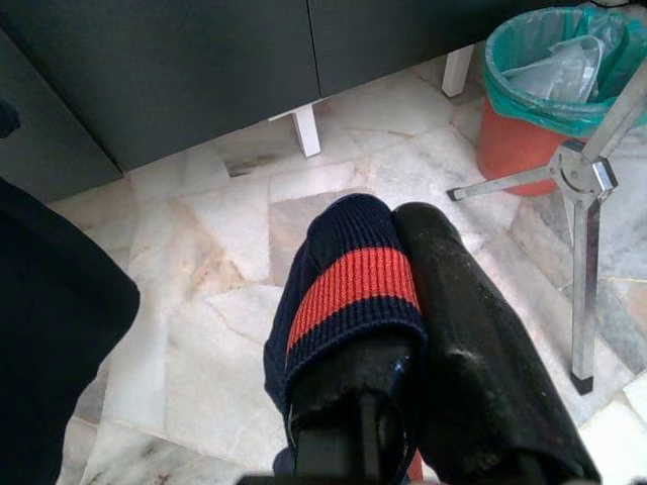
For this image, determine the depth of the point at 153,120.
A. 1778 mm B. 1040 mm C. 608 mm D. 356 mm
C.
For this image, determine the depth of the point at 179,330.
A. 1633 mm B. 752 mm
B.
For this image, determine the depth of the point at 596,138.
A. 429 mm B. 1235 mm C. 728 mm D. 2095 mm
A.
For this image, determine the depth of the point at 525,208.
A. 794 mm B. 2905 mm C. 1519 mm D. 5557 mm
A.
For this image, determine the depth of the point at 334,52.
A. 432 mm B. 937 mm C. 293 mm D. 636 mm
D.
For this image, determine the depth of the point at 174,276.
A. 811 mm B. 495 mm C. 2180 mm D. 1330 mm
A.
